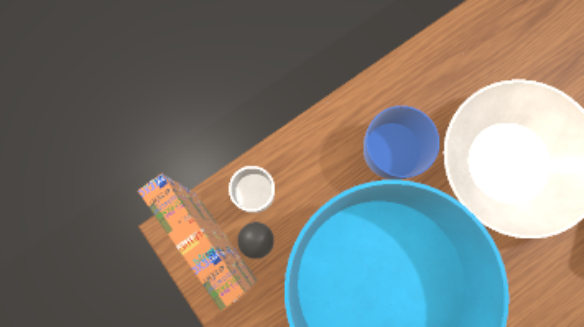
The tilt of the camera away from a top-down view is 9°.
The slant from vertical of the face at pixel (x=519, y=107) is 45°.
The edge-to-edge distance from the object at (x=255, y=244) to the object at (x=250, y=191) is 1.0 cm.
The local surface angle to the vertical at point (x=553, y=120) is 45°.
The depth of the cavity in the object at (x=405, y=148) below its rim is 5.7 cm.
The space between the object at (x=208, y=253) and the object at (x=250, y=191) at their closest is 3.0 cm.
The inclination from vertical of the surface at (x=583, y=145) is 39°.
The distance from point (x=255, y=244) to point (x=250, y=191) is 7.0 cm.
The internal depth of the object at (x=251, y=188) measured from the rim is 4.2 cm.
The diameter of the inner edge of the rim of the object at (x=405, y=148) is 7.3 cm.
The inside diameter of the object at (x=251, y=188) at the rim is 4.4 cm.
